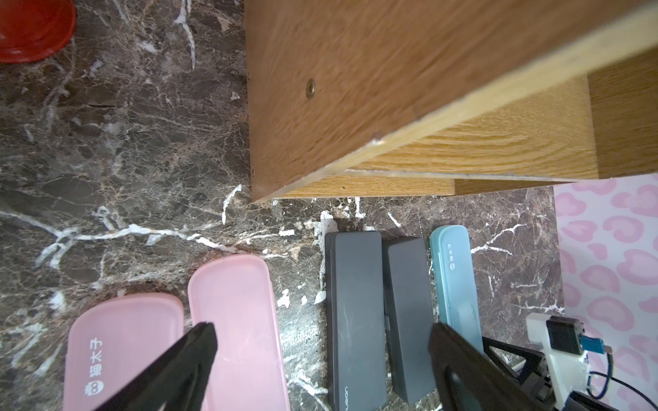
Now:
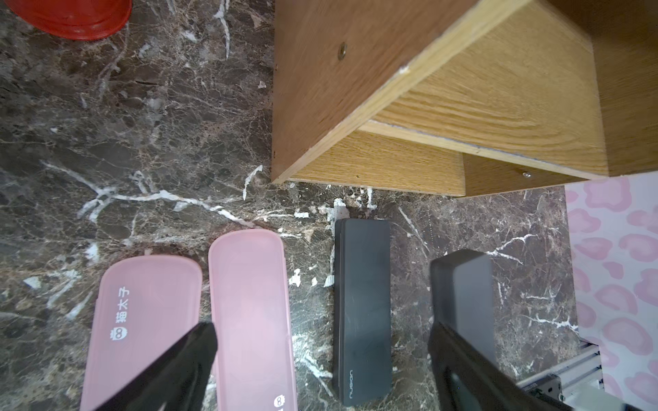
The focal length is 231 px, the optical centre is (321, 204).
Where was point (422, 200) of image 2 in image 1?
[412, 203]
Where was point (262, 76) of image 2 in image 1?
[234, 86]
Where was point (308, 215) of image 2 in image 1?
[294, 232]
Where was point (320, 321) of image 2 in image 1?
[313, 339]
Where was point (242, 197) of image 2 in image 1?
[221, 222]
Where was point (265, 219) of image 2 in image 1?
[248, 242]
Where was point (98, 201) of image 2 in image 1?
[58, 245]
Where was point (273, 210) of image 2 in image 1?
[256, 231]
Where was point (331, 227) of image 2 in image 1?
[319, 242]
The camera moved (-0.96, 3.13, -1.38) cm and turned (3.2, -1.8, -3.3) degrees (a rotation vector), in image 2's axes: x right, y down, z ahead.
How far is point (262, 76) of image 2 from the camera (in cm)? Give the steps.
Match in image 1: (234, 86)
Lens distortion: small, but non-square pixels can throw off triangulation
Depth ≈ 27.2 cm
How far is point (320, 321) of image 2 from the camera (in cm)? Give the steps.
Match in image 1: (313, 339)
Lens distortion: small, but non-square pixels can throw off triangulation
Depth ≈ 27.5 cm
